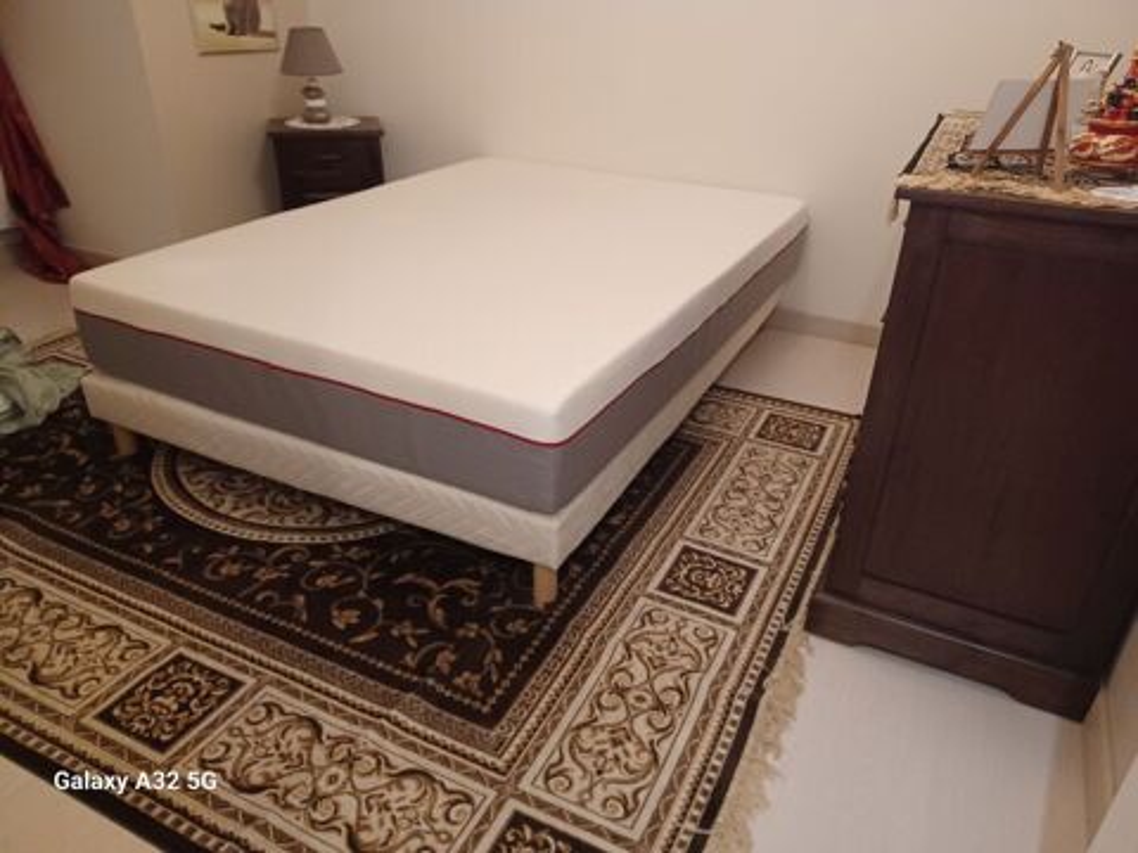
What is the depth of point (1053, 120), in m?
1.320
